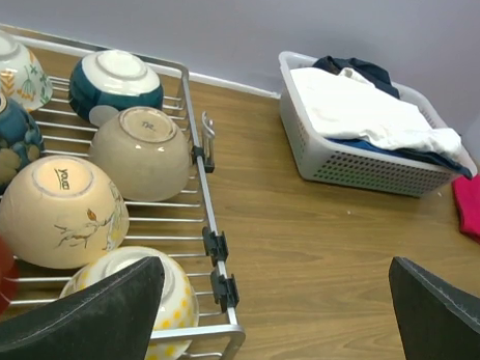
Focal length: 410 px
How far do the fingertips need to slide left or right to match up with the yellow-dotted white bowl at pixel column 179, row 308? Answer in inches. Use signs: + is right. -3.4
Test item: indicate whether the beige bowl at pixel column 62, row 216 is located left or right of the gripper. left
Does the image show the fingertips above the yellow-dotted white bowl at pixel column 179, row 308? yes
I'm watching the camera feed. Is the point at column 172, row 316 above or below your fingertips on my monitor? below
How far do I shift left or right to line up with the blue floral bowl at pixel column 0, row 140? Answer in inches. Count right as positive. -10.2
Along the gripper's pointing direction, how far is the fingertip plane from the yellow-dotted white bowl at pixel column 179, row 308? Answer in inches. 3.0
